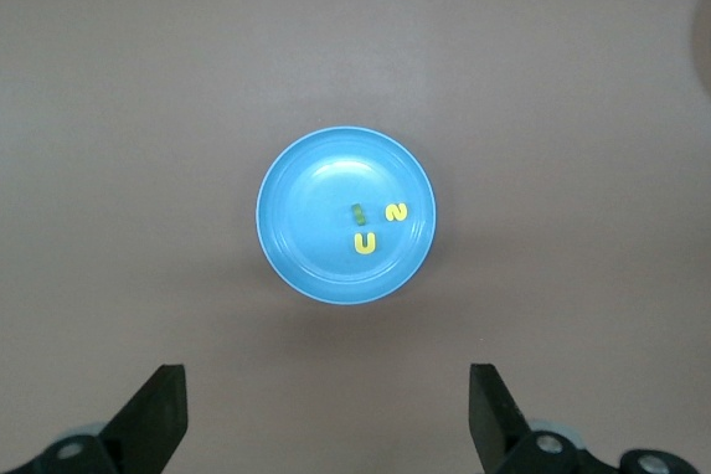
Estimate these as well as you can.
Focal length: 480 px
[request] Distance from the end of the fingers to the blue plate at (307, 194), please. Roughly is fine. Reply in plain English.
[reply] The fingertips are 387 millimeters from the blue plate at (307, 194).
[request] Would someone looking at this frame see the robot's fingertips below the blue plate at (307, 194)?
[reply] Yes.
